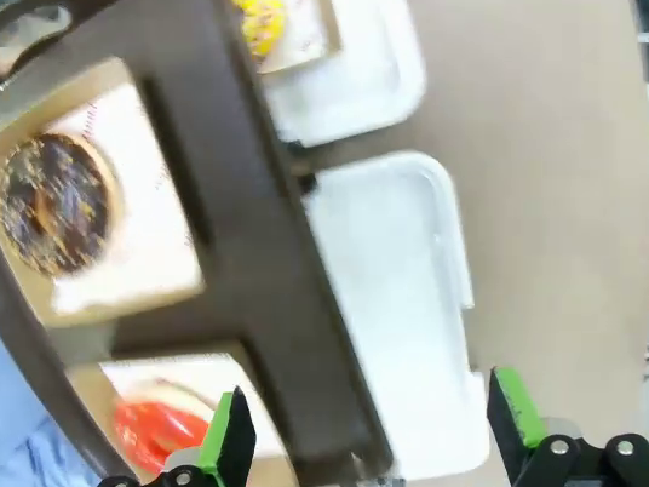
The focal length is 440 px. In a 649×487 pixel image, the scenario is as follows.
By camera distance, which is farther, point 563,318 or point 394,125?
point 563,318

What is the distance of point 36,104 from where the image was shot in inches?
8.79

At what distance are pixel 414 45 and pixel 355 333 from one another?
320 mm

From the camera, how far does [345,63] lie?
392 mm

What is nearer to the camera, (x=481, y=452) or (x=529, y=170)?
(x=529, y=170)

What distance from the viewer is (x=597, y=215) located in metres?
0.42

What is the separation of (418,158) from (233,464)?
34.8 centimetres

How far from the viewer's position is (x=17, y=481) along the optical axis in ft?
1.37

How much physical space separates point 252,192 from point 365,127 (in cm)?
19.7

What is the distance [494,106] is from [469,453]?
1.505 feet

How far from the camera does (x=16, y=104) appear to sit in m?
0.23

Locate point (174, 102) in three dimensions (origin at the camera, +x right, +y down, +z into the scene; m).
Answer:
(-0.080, -0.076, 0.218)

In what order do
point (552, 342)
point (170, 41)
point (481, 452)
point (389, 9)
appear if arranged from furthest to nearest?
point (481, 452) > point (552, 342) > point (389, 9) > point (170, 41)

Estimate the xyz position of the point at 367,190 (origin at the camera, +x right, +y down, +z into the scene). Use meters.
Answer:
(0.043, -0.053, 0.434)

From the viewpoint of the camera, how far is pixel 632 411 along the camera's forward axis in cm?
51.6

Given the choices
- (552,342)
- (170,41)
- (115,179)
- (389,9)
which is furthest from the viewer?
(552,342)

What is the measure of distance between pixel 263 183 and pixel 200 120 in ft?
0.16

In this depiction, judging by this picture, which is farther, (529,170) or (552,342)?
(552,342)

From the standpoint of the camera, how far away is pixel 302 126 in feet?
1.33

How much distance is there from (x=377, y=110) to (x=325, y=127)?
2.02 inches

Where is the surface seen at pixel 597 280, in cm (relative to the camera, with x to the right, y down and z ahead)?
(32.5, 4.1, 45.2)

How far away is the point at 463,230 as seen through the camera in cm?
45.2

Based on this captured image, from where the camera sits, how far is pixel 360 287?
47.9cm
